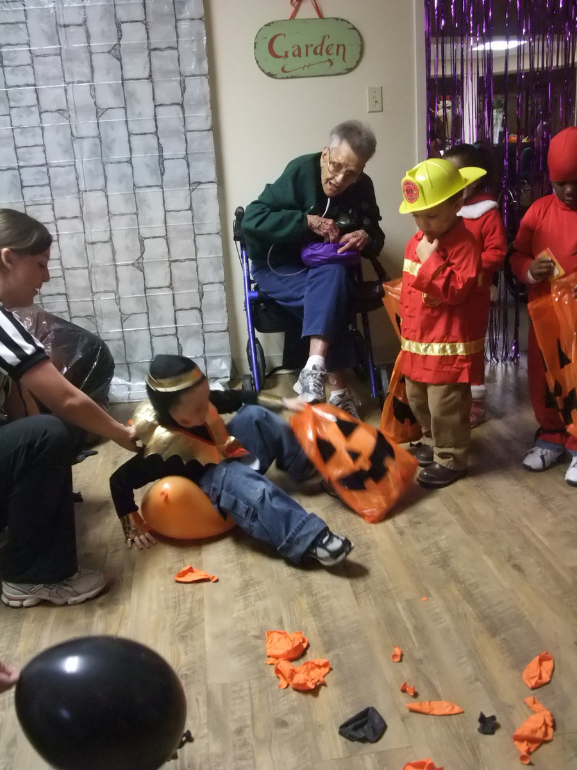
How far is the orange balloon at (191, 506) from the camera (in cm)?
188.0
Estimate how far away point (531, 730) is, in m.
1.193
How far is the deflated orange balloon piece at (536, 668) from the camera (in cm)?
133.4
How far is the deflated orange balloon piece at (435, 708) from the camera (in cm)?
126.3
